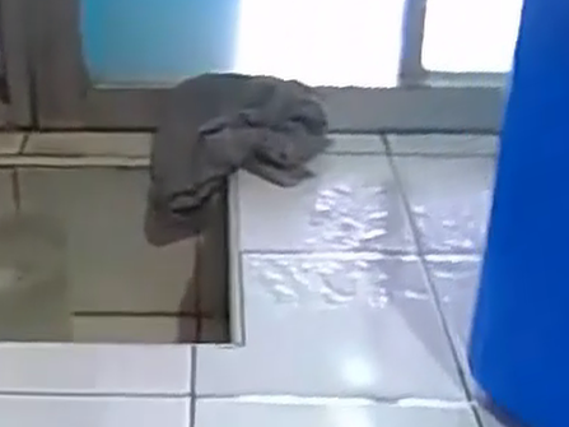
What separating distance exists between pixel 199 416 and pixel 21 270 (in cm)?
36.1

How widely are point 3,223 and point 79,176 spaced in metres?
0.097

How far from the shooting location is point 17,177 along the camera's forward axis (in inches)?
40.04

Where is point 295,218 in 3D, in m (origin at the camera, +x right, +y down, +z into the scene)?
(0.011, 0.005, 0.931)

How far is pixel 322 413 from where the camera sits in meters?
0.717

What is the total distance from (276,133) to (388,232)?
163 mm

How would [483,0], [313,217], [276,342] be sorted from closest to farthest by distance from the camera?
[276,342] → [313,217] → [483,0]

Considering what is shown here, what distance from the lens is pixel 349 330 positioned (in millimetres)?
819

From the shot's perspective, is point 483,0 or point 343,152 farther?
point 483,0

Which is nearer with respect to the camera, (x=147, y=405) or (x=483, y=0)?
(x=147, y=405)

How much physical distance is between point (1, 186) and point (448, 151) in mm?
493

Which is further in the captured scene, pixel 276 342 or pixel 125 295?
pixel 125 295

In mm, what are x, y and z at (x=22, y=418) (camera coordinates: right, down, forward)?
(-193, 151, 708)

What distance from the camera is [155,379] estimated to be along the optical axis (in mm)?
731

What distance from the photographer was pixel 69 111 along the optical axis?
1065mm

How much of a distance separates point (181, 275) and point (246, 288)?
264 millimetres

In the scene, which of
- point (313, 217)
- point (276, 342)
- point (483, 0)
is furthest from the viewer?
point (483, 0)

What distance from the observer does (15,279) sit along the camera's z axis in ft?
3.258

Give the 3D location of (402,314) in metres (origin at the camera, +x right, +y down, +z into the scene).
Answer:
(0.099, 0.084, 0.837)

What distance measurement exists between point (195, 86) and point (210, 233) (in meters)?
0.166

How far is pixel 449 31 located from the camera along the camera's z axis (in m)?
1.311

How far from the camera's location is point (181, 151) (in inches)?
42.07

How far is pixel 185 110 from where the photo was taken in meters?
1.045
